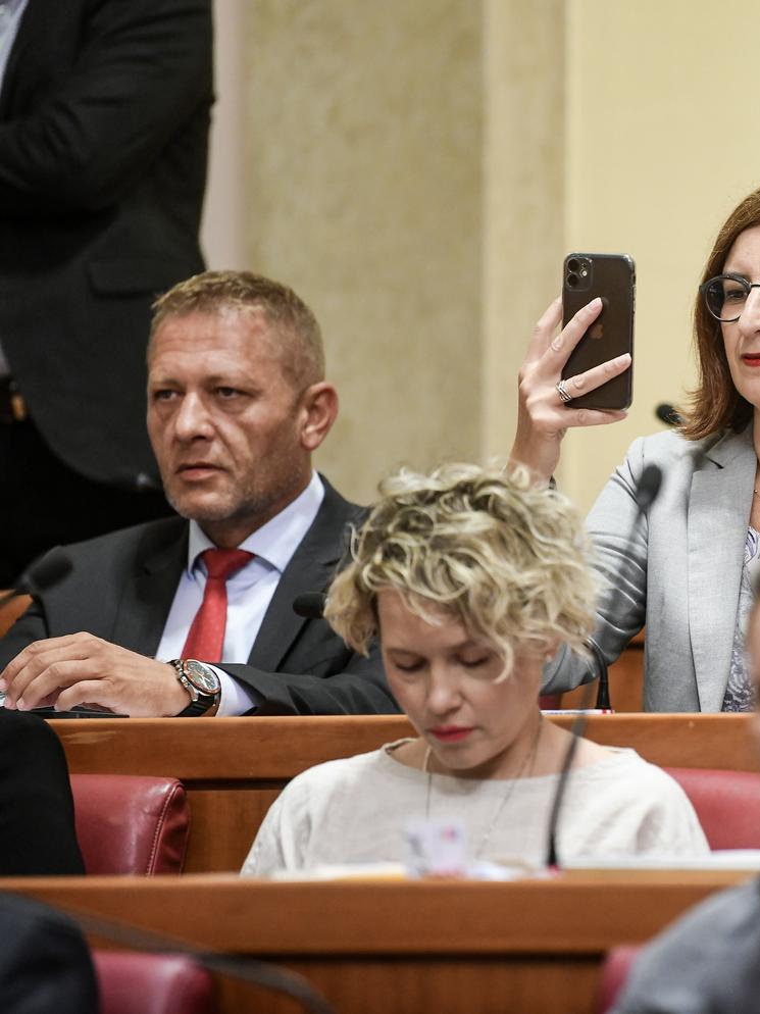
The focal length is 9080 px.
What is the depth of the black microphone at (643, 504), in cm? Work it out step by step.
Edges: (646, 466), (594, 708)
Physical size across the view ≈ 21.6 cm
Apparent size = √((646 − 594)² + (708 − 466)²) = 248 px
Distance = focal length × physical size ÷ apparent size = 9080 × 21.6 ÷ 248 = 790.8 cm
